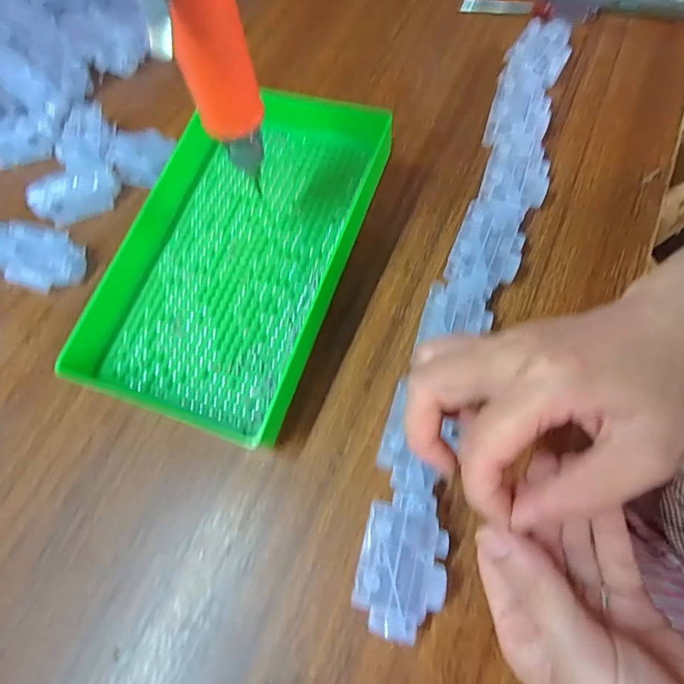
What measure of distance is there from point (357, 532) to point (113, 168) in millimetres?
356

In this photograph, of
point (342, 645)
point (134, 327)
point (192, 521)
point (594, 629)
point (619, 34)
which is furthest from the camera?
point (619, 34)

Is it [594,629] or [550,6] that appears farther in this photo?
[550,6]

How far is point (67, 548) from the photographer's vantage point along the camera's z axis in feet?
0.921

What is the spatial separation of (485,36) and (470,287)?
0.968ft

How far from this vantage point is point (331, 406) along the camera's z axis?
305mm

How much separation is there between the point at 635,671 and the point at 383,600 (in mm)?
107

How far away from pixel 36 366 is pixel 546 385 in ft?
1.129

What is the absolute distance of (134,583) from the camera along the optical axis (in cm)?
27.0

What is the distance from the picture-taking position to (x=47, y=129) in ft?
1.428

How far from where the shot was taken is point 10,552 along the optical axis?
0.281 metres

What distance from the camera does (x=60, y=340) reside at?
349 millimetres

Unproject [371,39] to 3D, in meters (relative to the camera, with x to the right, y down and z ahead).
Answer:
(0.029, -0.303, 0.465)

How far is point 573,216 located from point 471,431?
0.775 ft

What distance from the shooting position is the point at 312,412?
30.5 cm

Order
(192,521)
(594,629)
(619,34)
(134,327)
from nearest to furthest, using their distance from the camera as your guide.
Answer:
(594,629)
(192,521)
(134,327)
(619,34)

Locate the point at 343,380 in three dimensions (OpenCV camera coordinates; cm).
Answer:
(0.1, 2.6, 31.2)

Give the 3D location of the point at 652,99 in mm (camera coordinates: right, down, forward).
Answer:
(255, -200, 380)

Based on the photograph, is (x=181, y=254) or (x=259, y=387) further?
(x=181, y=254)

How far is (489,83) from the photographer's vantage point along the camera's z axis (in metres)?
0.417

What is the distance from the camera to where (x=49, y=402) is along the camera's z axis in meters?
0.324

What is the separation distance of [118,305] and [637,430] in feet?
1.010

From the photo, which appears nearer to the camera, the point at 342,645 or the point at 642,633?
the point at 642,633
